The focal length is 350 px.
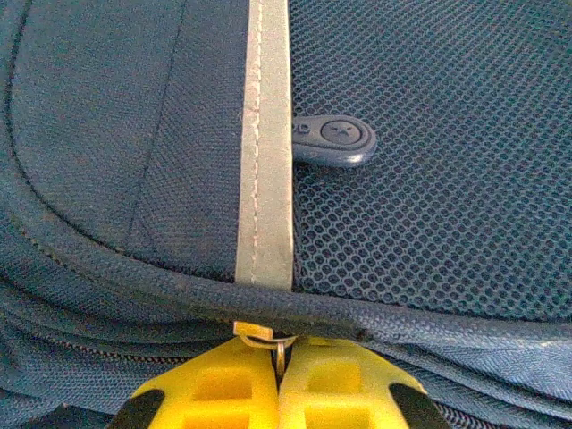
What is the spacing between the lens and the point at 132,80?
10.4 cm

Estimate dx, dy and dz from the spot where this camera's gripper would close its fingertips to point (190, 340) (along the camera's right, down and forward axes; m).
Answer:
(-0.027, 0.001, 0.007)

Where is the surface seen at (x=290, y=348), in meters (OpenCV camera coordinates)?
(0.002, 0.029, 0.077)

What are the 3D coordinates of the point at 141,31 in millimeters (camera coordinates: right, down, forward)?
(-45, -59, 112)

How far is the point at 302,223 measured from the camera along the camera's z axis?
86mm

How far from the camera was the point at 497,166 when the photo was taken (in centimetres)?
9.9

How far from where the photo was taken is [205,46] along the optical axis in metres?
0.10

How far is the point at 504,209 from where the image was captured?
92 mm

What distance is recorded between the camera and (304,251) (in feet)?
0.27

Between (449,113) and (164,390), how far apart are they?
4.12 inches

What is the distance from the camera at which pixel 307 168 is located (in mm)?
93

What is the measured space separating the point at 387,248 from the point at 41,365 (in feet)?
0.35

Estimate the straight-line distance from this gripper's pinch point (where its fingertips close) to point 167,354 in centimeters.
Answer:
3.6

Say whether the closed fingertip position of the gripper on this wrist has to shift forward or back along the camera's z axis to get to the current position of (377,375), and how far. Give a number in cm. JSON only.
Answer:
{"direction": "back", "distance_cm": 2.8}

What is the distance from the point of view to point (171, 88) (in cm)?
10.2

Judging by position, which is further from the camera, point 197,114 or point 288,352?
point 197,114

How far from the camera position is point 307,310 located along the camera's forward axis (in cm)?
6.9

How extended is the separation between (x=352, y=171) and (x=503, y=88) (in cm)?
6.3

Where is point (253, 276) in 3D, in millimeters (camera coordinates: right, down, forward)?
(-6, 13, 77)

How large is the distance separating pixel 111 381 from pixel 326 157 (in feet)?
0.30

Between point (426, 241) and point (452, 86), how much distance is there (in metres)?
0.06

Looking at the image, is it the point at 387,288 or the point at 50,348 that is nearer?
the point at 387,288

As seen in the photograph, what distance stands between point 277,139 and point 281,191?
0.56 inches

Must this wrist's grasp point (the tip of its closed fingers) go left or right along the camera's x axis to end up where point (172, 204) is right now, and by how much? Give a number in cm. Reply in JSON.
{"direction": "left", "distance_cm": 2.8}
